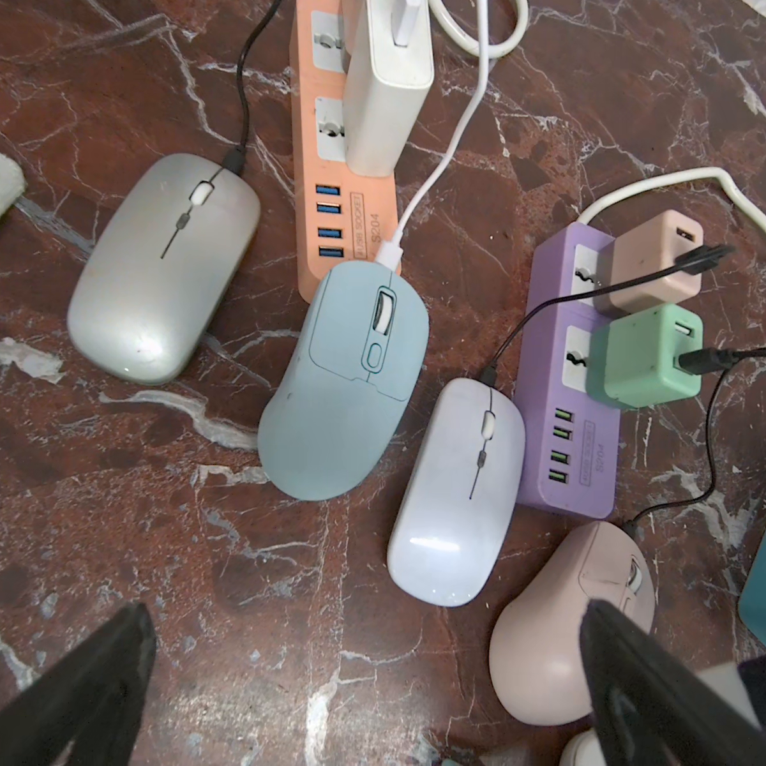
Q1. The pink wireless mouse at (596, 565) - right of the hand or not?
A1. yes

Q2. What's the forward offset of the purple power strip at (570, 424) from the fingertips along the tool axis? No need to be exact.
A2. The remaining forward travel before the fingers are even with the purple power strip at (570, 424) is 14 centimeters.

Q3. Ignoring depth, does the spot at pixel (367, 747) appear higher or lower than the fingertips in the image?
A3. The spot at pixel (367, 747) is lower in the image.

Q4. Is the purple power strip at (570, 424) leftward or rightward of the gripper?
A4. The purple power strip at (570, 424) is positioned to the gripper's right.

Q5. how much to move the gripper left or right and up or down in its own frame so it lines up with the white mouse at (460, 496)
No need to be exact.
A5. The alignment correction needed for the white mouse at (460, 496) in the tool frame is 5 centimeters to the right and 6 centimeters down.

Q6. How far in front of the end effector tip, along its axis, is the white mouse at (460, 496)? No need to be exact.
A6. To be level with the white mouse at (460, 496), the gripper must still advance 10 centimeters.

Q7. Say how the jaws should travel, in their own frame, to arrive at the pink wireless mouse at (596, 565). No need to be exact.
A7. The hand-frame displacement from the fingertips to the pink wireless mouse at (596, 565) is 12 centimeters to the right, 10 centimeters down and 10 centimeters forward.

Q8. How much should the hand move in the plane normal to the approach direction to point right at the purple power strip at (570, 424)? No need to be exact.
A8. To line the gripper up with the purple power strip at (570, 424) in its own frame, it should move 11 centimeters to the right and 4 centimeters down.

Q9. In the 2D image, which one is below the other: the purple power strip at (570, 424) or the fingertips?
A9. The fingertips appear below the purple power strip at (570, 424) in the 2D image.

